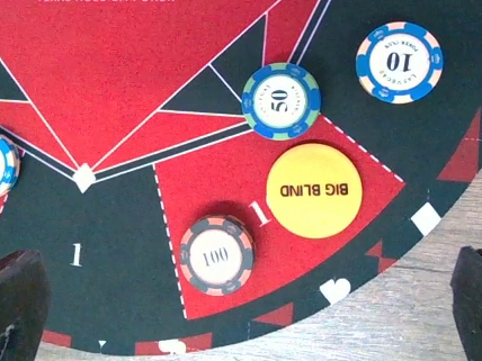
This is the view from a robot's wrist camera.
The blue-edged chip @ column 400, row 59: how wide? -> approx. 4.0 cm
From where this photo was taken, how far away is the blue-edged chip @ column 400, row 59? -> approx. 21.3 cm
